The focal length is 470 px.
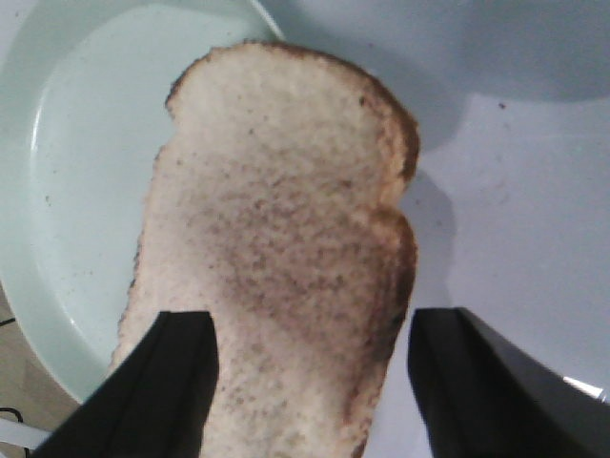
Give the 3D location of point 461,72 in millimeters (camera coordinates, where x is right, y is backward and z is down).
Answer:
(49, -146, -45)

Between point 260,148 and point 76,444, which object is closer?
point 76,444

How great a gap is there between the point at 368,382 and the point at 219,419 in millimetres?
54

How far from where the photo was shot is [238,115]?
0.14 m

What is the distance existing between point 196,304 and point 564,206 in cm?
11.6

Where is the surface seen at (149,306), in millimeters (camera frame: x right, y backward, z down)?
(-54, -167, 31)

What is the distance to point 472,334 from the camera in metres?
0.10

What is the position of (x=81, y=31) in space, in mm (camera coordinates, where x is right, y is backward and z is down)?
(-98, -211, -83)

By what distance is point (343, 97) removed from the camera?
0.12m

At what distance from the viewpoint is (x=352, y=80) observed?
0.393ft

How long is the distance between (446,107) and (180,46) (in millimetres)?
108

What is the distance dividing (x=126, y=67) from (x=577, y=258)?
0.613 ft

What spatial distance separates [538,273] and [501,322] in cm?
1.9

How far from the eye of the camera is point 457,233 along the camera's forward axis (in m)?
0.15

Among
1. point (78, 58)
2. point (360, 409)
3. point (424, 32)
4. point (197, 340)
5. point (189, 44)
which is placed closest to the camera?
point (197, 340)

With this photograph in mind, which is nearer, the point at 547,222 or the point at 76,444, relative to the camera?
the point at 76,444

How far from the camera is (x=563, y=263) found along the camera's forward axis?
13.7cm

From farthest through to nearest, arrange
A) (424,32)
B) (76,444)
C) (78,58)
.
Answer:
(78,58) → (424,32) → (76,444)

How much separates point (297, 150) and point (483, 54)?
2.54 inches

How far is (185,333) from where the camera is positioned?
106 mm

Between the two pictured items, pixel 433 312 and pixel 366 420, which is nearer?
pixel 433 312

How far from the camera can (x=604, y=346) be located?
0.441 ft

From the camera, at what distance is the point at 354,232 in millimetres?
122
